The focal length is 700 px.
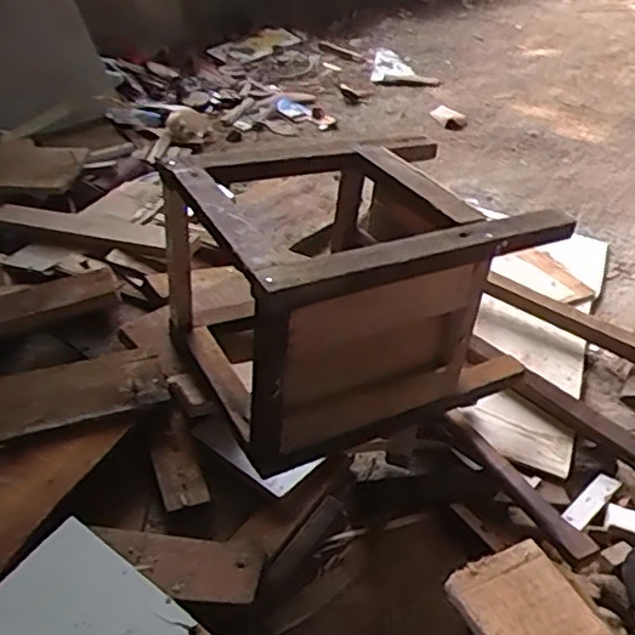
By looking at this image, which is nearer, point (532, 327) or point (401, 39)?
point (532, 327)

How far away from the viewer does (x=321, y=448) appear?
0.684m

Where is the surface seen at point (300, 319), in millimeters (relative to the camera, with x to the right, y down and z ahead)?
(-14, 2, 561)

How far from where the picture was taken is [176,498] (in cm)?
68.5

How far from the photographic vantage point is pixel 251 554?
620mm

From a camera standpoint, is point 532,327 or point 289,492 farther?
point 532,327

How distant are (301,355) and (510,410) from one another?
35.4 cm

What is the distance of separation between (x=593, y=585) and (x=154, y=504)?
0.436 m

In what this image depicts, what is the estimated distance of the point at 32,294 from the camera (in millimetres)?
865

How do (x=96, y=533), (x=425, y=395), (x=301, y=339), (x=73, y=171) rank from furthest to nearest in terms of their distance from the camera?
(x=73, y=171) → (x=425, y=395) → (x=96, y=533) → (x=301, y=339)

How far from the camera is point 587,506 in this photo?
73.7 centimetres

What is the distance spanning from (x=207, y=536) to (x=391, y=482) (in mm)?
190

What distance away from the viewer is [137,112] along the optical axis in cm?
143.4

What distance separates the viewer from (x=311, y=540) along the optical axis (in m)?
0.672

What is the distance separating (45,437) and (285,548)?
0.267 metres

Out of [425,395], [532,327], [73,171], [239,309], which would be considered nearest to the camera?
[425,395]

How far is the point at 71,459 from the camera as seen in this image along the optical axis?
686 millimetres

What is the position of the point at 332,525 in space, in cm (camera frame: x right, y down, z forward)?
(1.4, 20.5, 68.8)

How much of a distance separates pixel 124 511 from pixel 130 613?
0.131 m

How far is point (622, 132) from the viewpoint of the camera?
151.7 cm

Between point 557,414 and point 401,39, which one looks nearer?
point 557,414

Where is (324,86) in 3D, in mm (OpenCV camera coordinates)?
(17, -551, 1665)

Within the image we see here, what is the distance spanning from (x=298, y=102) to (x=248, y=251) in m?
1.094
